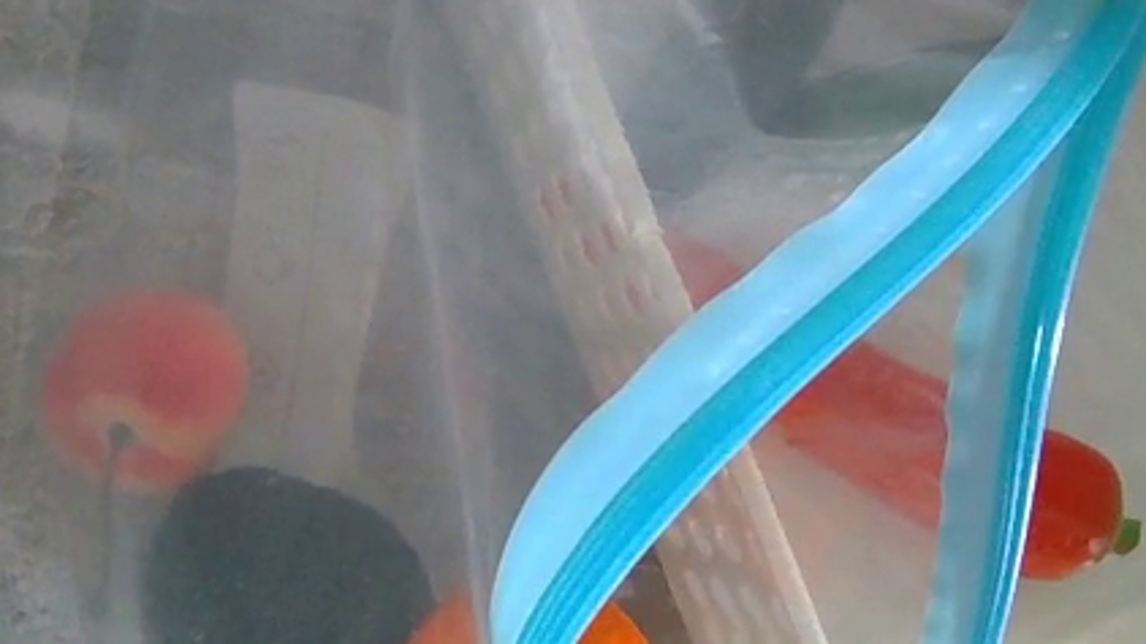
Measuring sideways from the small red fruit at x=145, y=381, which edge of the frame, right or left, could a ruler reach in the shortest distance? left
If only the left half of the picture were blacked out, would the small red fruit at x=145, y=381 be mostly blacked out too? yes
